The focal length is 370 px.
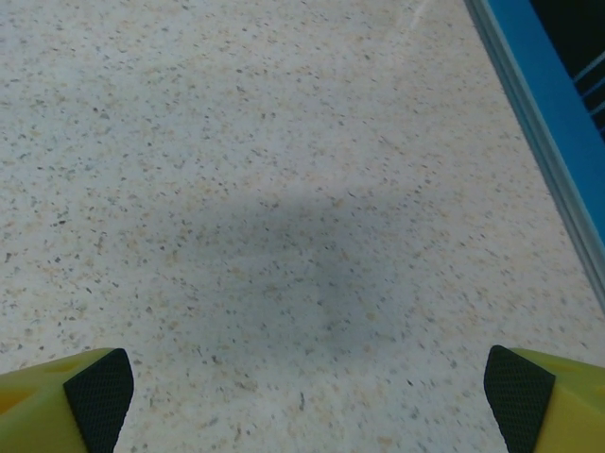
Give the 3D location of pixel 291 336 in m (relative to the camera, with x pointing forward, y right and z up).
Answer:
(0.191, -0.006, -0.055)

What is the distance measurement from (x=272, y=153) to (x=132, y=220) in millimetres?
91

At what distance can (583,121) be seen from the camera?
318 millimetres

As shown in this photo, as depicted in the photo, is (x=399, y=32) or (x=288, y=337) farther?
(x=399, y=32)

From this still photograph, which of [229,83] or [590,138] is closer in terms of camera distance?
[229,83]

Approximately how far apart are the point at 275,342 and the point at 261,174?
9.8cm

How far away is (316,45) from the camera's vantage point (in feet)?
0.902

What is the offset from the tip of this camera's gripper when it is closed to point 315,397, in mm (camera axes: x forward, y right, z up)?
(89, 4, -48)

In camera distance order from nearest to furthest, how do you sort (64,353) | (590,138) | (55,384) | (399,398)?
(55,384) → (64,353) → (399,398) → (590,138)

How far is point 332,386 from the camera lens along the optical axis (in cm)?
18.6

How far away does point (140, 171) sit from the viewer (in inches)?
8.22

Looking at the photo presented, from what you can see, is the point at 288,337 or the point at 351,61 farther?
the point at 351,61

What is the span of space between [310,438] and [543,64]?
37.0 cm

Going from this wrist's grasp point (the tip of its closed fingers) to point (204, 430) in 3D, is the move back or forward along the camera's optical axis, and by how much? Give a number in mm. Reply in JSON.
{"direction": "forward", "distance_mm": 74}

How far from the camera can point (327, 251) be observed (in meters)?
0.214

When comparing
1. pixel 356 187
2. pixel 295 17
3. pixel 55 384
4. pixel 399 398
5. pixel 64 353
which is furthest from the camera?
pixel 295 17

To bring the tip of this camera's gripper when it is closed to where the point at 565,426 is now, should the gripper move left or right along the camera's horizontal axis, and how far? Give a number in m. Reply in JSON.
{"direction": "right", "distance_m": 0.046}

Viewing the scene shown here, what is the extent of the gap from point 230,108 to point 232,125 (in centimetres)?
1.3

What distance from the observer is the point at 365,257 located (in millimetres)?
217

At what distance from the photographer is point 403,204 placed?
23.7cm

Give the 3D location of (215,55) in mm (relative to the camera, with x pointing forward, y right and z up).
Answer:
(252, -61, 120)

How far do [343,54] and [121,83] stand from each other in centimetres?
15.7

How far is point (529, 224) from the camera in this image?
252 mm

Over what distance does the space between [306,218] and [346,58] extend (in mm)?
139

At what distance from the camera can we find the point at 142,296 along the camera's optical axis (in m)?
0.184

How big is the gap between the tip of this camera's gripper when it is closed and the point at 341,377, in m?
0.106

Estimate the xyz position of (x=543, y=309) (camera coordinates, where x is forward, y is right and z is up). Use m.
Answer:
(0.229, 0.149, -0.049)
